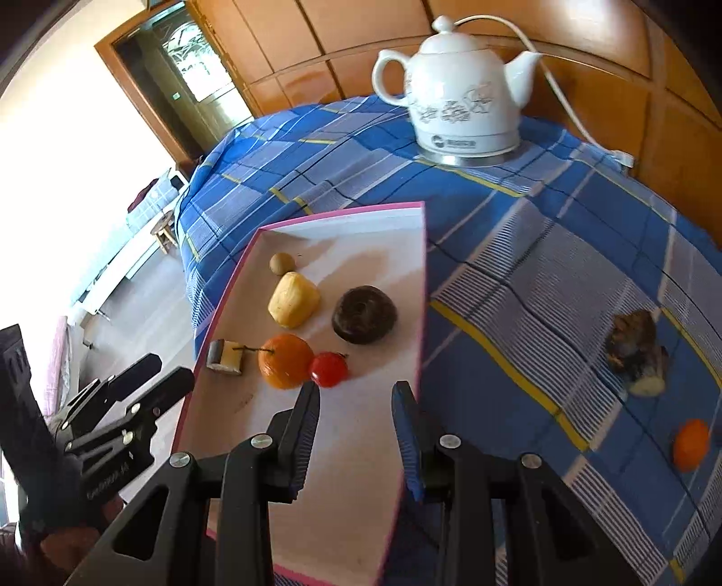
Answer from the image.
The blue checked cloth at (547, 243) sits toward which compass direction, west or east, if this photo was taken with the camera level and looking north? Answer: east
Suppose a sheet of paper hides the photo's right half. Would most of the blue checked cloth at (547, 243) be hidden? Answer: yes
